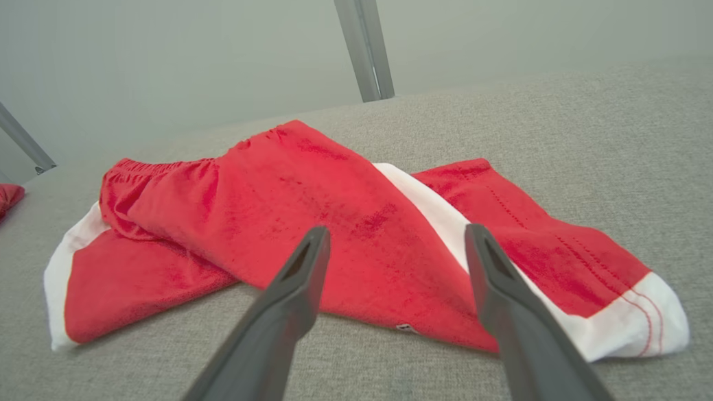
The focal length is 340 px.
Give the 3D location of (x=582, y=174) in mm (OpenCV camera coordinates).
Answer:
(147, -17, 208)

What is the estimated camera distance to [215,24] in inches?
27.54

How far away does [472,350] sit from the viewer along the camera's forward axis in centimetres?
14.6

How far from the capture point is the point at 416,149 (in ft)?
0.920

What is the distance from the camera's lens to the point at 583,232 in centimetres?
15.6

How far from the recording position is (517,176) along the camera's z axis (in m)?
0.223

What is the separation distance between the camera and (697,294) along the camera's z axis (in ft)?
0.443

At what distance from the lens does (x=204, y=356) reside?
18.6cm

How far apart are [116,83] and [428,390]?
3.203ft

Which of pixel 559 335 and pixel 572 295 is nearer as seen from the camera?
pixel 559 335

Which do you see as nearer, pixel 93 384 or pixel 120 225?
pixel 93 384

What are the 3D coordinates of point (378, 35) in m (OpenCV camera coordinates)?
(0.043, -0.319, 0.657)

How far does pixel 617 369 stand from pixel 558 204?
9.7cm

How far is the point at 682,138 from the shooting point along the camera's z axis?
211 millimetres

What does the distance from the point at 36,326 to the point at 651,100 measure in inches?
19.68

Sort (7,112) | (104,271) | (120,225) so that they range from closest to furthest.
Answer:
(104,271) → (120,225) → (7,112)

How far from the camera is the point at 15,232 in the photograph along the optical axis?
1.253 feet

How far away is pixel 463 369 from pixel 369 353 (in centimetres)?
4.4

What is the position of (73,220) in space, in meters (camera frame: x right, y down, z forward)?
(-0.285, 0.020, 0.357)

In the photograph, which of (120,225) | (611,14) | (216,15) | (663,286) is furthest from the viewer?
(216,15)

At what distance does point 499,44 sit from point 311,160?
0.551 meters

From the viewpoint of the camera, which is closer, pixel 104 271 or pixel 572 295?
pixel 572 295

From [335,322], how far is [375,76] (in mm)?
621
